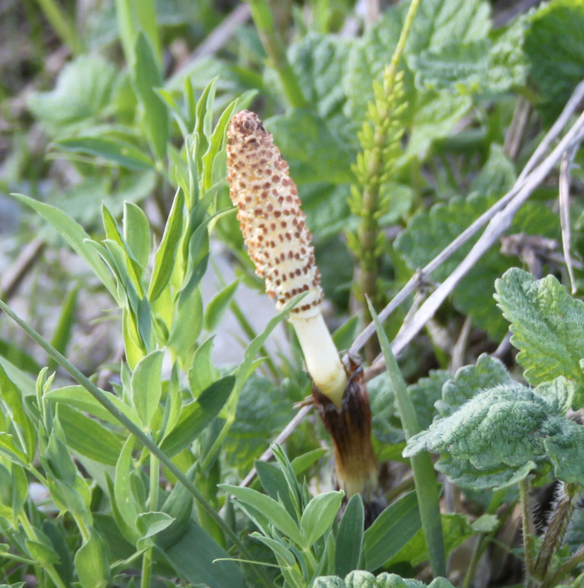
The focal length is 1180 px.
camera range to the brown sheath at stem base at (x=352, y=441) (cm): 29
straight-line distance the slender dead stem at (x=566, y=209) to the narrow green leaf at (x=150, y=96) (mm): 142
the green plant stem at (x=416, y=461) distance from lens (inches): 11
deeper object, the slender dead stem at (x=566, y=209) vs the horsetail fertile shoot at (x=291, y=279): slender dead stem
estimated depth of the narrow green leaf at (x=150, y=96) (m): 0.39
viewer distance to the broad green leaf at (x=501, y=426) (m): 0.26
